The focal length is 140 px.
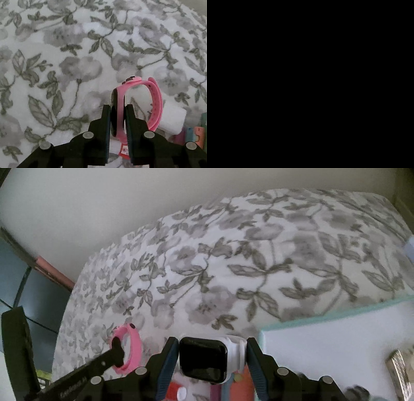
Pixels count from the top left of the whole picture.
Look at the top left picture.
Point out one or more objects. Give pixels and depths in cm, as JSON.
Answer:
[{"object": "floral bedspread", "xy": [49, 45], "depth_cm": 21.6}]

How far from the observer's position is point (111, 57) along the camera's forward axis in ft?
0.729

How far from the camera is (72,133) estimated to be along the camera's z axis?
0.177 m

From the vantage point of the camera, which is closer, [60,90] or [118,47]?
[60,90]

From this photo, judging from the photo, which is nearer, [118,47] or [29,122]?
[29,122]

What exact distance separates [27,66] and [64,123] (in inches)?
4.30

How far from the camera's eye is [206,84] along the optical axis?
22.6 centimetres

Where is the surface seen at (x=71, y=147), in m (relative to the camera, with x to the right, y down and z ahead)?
(-0.018, 0.035, 0.069)

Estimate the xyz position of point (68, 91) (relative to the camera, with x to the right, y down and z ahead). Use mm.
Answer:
(-50, 11, 196)

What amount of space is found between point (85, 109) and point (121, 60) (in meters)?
0.097

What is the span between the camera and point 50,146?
0.069 meters

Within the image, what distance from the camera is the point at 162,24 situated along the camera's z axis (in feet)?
0.866

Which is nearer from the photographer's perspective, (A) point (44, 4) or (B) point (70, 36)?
(B) point (70, 36)

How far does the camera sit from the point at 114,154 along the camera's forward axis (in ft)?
0.568

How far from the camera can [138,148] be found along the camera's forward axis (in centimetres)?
7.1

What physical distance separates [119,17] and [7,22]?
0.248 m

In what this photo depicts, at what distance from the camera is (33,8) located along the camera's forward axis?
24.4cm

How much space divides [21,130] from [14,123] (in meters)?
0.016
